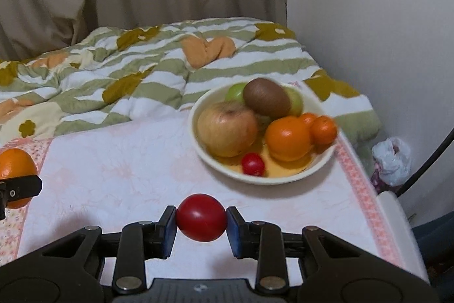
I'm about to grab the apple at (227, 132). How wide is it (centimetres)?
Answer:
7.4 cm.
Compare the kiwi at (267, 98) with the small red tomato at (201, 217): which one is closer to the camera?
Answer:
The small red tomato.
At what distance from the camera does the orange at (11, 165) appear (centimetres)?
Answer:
15.9 cm.
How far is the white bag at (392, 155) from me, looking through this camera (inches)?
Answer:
22.9 in.
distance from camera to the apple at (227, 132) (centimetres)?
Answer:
26.7 cm.
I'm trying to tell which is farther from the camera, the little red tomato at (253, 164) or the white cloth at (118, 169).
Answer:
The white cloth.
